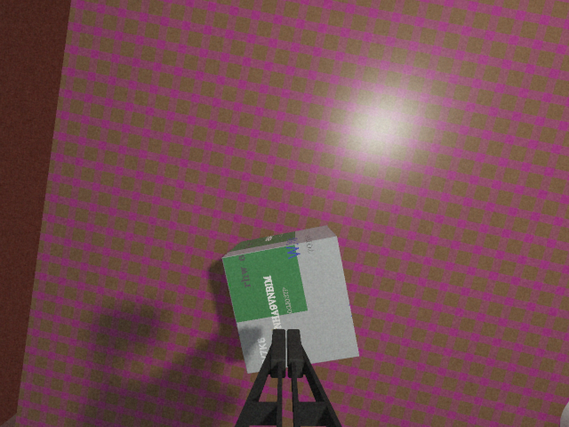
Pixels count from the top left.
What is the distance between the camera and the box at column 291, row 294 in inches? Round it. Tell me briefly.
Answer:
The box is at a depth of 8 inches.
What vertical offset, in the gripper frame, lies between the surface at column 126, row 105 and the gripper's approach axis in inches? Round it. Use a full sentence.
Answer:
In the tool frame, the up-or-down offset from the tool line to the surface at column 126, row 105 is 7 inches up.
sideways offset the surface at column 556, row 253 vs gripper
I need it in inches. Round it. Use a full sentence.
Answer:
The side offset from the fingertips to the surface at column 556, row 253 works out to 11 inches to the right.
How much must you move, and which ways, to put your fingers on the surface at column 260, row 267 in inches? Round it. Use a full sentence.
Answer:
Getting the fingertips onto the surface at column 260, row 267 requires moving 1 inch to the left, 1 inch up and 2 inches forward.
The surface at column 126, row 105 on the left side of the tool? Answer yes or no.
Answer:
Yes.
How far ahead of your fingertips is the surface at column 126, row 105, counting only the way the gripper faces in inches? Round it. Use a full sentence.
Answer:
Looking down the gripper's axis, the fingertips are behind the surface at column 126, row 105 by 5 inches.
